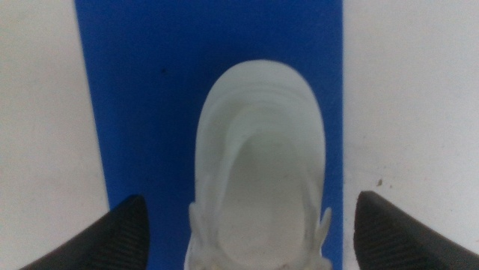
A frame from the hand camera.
What two moves in the plane at right angles to the fingers would put the TCP in line with the shoe located at (257, 173)? Measure in cm.
=> Right 0.2cm / up 1.1cm
